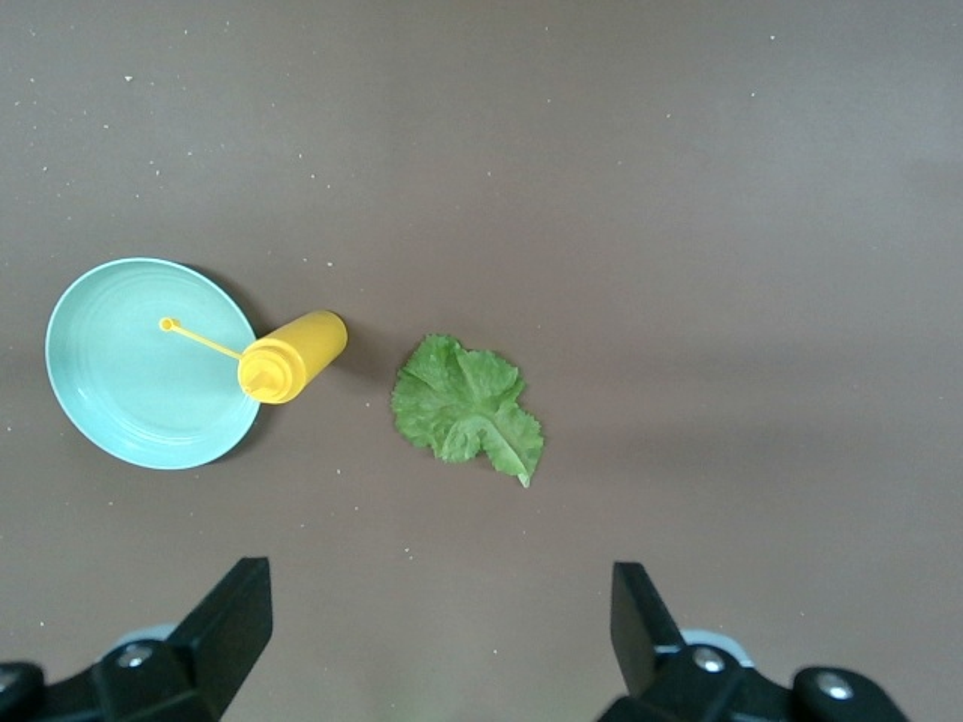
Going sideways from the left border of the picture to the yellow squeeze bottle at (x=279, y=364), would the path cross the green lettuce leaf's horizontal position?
no
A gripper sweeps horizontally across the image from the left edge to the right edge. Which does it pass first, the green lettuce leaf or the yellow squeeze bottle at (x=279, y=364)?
the yellow squeeze bottle
